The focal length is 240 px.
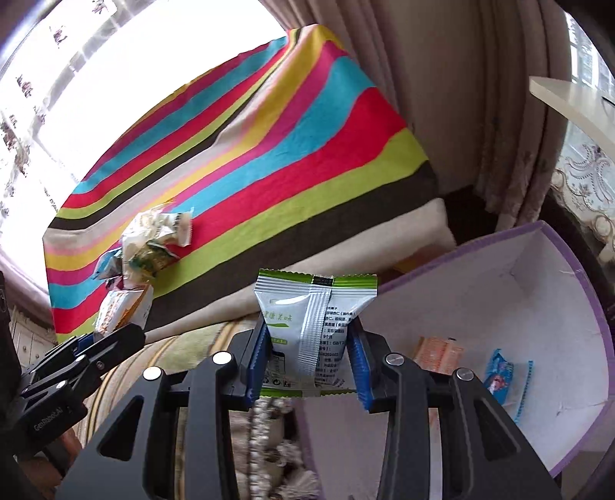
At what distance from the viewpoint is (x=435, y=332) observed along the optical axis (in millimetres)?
250

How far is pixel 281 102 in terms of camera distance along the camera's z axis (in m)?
0.314

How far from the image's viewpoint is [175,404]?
6.0 cm

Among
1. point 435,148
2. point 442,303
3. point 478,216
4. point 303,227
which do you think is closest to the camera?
point 303,227

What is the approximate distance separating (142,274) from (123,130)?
1.977ft

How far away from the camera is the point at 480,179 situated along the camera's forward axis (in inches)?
27.83

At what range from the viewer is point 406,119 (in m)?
0.506

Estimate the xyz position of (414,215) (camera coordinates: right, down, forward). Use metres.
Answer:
(0.094, -0.036, 0.193)

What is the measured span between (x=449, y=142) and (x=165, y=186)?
81.2cm

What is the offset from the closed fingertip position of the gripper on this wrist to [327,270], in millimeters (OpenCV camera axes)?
(15, -24, 67)

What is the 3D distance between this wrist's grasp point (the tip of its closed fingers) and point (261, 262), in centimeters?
10.8

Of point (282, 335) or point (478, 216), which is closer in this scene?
point (282, 335)

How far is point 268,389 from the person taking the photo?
0.103 metres

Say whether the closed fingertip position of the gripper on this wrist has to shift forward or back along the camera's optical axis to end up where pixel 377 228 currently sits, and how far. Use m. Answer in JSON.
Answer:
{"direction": "forward", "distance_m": 0.070}

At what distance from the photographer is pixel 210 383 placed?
0.063 meters

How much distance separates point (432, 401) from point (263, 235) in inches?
8.31

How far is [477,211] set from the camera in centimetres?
74.2

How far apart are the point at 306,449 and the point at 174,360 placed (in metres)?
0.129

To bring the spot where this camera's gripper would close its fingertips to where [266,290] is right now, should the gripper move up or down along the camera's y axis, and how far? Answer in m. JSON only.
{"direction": "up", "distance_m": 0.020}

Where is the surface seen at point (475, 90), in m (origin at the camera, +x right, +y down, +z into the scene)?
(0.511, -0.506, 0.453)

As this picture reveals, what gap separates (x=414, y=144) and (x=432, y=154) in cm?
53.6

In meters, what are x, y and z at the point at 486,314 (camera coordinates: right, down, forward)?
(0.222, 0.073, 0.228)

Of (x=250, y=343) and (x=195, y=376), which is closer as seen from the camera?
(x=195, y=376)

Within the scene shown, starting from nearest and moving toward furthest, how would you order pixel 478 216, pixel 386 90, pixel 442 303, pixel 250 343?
pixel 250 343 → pixel 442 303 → pixel 386 90 → pixel 478 216

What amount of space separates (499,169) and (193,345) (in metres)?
0.880

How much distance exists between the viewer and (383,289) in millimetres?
198

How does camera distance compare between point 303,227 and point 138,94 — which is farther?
point 138,94
